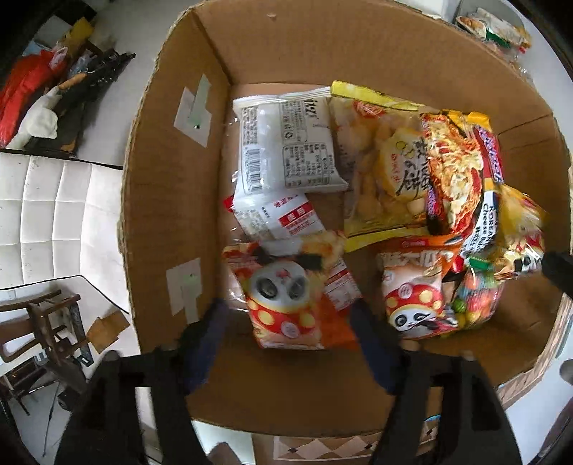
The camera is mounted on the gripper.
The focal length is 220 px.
[INFO] the white pack @ column 287, row 143 or the open cardboard box @ column 172, row 200 in front: The open cardboard box
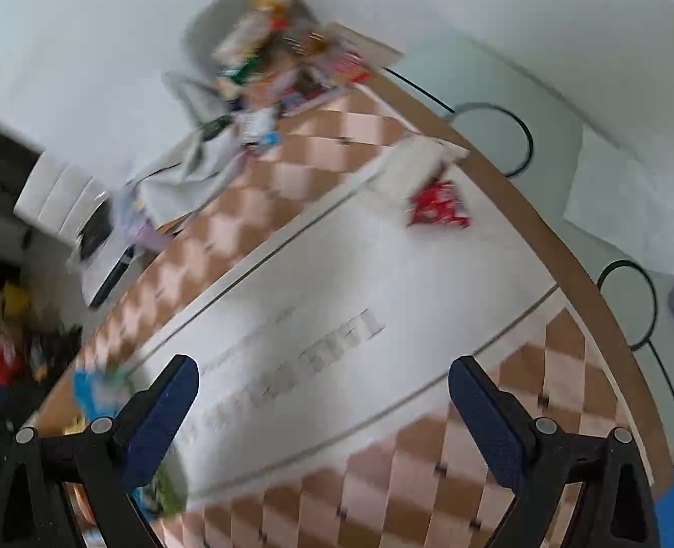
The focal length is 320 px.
[INFO] pixel column 330, row 451 or pixel column 143, row 464 in front: Pixel column 143, row 464
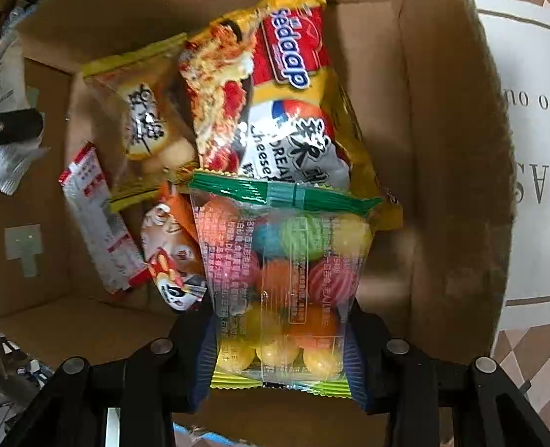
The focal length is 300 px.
[INFO] the yellow noodle packet @ column 280, row 83 or the cardboard box @ column 453, row 132 in front: The cardboard box
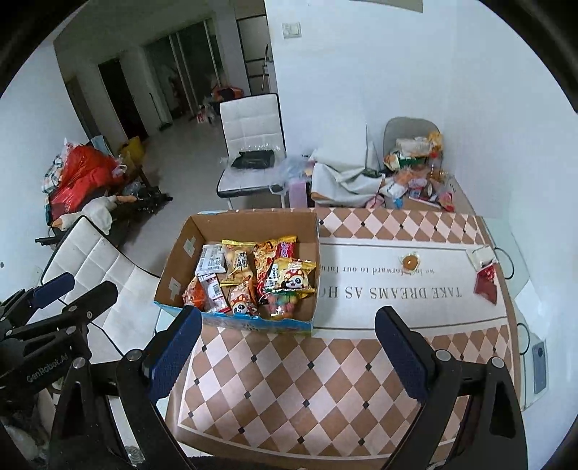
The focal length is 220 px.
[INFO] the cardboard box @ column 188, row 246 or pixel column 325, row 374 in front: Pixel column 325, row 374
